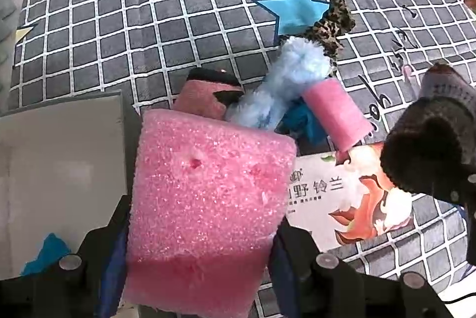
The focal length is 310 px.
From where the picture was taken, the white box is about 347 mm away.
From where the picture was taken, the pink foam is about 90 mm away.
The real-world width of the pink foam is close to 46 mm.
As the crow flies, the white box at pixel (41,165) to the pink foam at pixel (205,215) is 325 mm.
